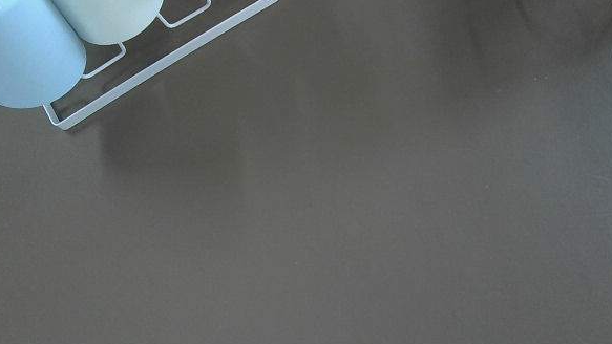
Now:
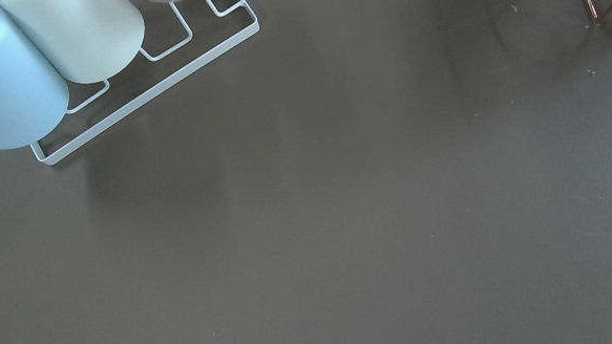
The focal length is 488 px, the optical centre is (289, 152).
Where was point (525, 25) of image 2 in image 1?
[551, 2]
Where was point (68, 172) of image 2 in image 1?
[82, 137]
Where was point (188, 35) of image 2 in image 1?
[206, 2]
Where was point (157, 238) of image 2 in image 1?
[171, 206]
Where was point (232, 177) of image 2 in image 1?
[247, 148]
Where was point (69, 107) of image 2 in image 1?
[85, 71]
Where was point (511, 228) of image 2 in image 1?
[529, 206]
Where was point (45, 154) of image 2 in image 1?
[59, 118]
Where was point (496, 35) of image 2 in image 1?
[520, 11]
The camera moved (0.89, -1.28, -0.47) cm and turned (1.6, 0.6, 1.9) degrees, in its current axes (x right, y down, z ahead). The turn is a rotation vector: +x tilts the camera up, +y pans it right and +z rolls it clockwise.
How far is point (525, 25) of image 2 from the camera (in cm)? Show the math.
Same point in image 1: (551, 2)
Lens distortion: small
Without the rotation = (551, 2) rotated by (-1.6, -0.6, -1.9) degrees = (537, 9)
Shift in y = 9 - 25 = -16 px
Pixels from centre = 9 - 152 = -143 px
Depth = (focal length * move down - pixels from centre * move ahead) / shift = (488 * (-1.28) - (-143) * (-0.47)) / (-16) = (-624.64 - 67.21) / (-16) = -691.85 / (-16) = 43.2 cm
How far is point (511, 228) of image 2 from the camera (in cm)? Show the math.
Same point in image 1: (529, 206)
Lens distortion: small
Without the rotation = (529, 206) rotated by (-1.6, -0.6, -1.9) degrees = (525, 212)
Shift in y = 212 - 228 = -16 px
Pixels from centre = 212 - 152 = 60 px
Depth = (focal length * move down - pixels from centre * move ahead) / shift = (488 * (-1.28) - 60 * (-0.47)) / (-16) = (-624.64 - (-28.2)) / (-16) = -596.44 / (-16) = 37.3 cm
